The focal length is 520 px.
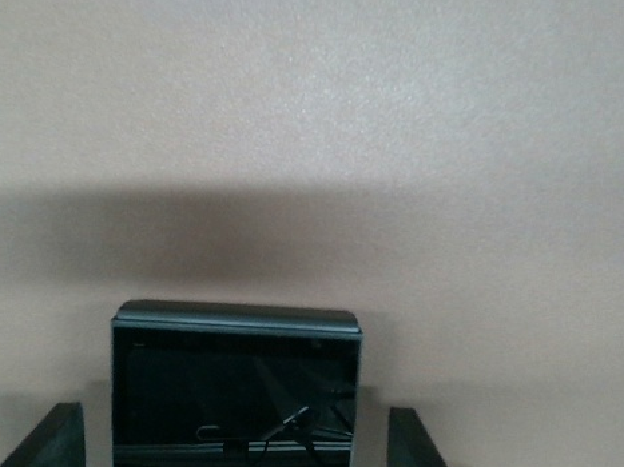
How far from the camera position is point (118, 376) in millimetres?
143

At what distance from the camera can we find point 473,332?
168 millimetres

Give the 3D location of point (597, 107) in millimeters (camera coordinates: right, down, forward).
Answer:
(86, -38, 161)

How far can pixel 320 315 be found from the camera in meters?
0.157

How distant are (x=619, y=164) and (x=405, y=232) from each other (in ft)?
0.225

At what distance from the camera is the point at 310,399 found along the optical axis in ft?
0.488

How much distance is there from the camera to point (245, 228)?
0.158 metres

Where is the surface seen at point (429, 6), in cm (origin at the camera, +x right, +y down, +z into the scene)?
(3.4, -6.7, 15.3)

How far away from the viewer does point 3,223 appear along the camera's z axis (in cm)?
15.2

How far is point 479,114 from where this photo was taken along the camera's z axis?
15.9cm

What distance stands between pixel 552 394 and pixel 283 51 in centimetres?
13.8

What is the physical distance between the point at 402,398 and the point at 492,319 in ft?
0.125

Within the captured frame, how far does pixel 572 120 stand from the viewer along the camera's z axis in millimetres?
161

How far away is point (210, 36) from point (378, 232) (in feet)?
0.254

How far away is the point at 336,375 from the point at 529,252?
0.072 meters

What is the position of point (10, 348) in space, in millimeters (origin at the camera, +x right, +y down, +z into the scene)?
(-96, 37, 157)

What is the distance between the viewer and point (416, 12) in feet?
0.503

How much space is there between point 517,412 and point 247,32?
147 mm
